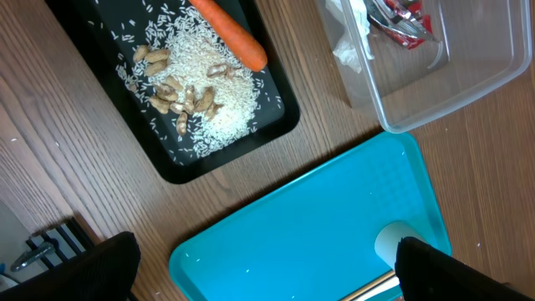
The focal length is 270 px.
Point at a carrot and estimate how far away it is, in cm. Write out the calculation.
Location: (246, 47)
Edges: (222, 38), (237, 23)
Span in pixels = sqrt((237 - 222)^2 + (38 - 23)^2) = 21 px
Physical span: about 2.4 cm
Depth = focal length * physical span / span in pixels = 270 * 2.4 / 21 = 30.9 cm
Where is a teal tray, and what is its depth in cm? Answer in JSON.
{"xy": [287, 251], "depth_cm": 42.9}
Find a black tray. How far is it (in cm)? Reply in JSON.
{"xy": [179, 165], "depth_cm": 35.9}
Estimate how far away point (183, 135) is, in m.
0.349
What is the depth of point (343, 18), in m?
0.304
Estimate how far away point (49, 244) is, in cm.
34.0
